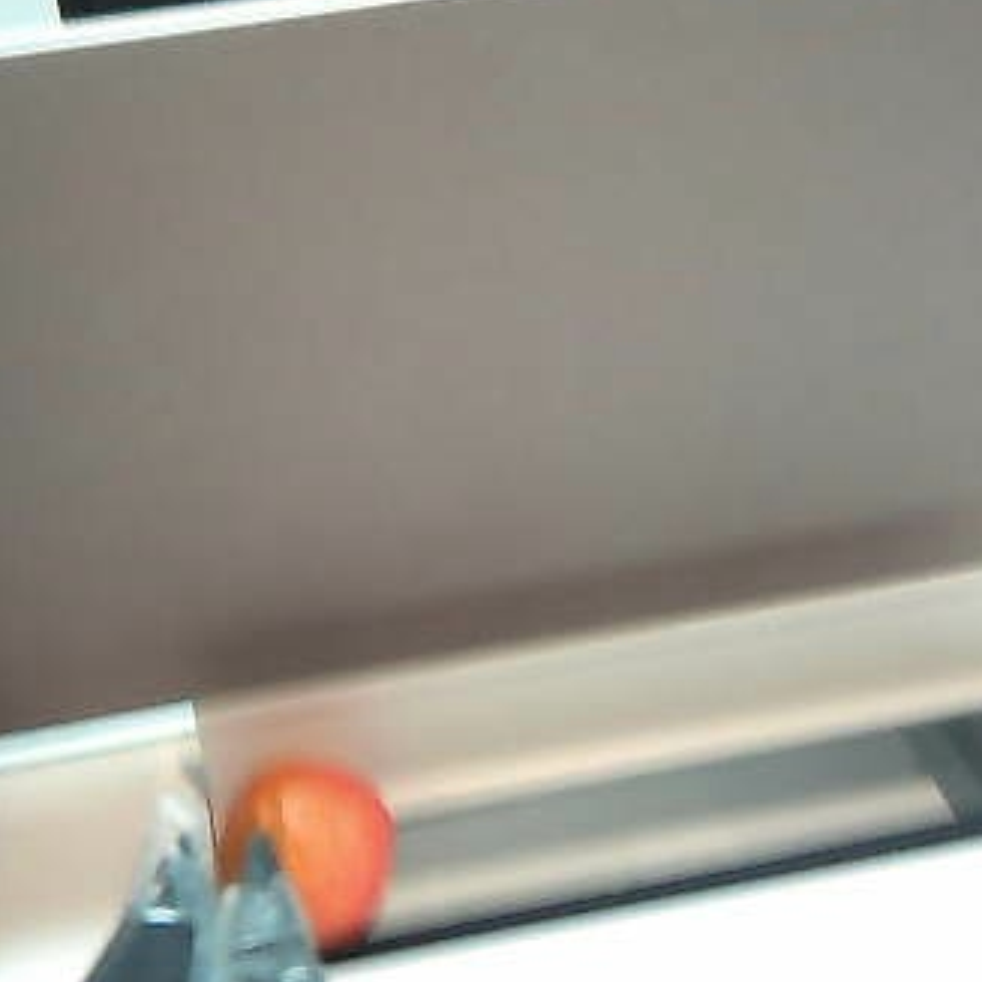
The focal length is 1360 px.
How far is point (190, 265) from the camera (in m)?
0.491
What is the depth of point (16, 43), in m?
0.446
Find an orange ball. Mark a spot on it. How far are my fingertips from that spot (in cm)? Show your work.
Where the fingertips would meet: at (216, 892), depth ≈ 9.5 cm
Orange ball: at (322, 848), depth ≈ 53.0 cm
Ahead = object depth - fingertip depth = 53.0 - 9.5 = 43.5 cm
Right of the fingertips ≈ -0.1 cm
Down from the fingertips ≈ 15.7 cm
Distance = sqrt(ahead^2 + right^2 + down^2) = sqrt(43.5^2 + (-0.1)^2 + 15.7^2) = 46.2 cm
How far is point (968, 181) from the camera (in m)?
0.528
